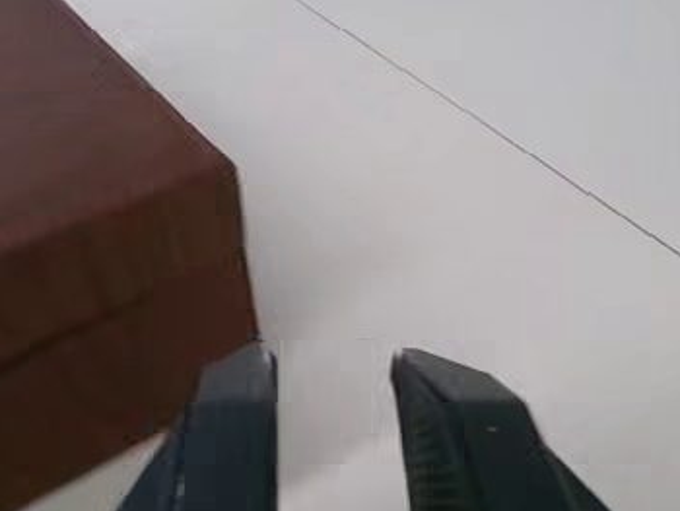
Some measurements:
### How far back from the lens is pixel 125,245?
About 161 mm.

### Please report the distance between the lens and pixel 51,245.
About 150 mm.

### Find the distance between pixel 422,88 and pixel 527,412.
About 247 mm.

### distance from camera to pixel 41,412?
About 172 mm.

### Quick one: depth of pixel 201,173?
About 165 mm.

### How far away does pixel 527,412 sit from the point where this was shot?
About 75 mm.

